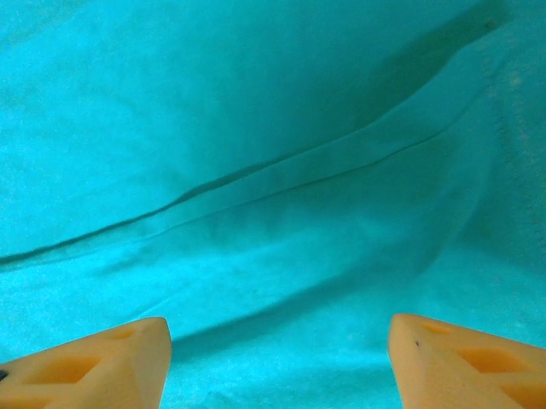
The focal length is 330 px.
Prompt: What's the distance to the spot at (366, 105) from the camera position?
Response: Close to 12.5 centimeters.

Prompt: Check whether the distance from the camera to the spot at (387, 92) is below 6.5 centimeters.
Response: Nope.

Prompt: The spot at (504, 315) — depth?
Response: Depth: 11.8 centimeters.

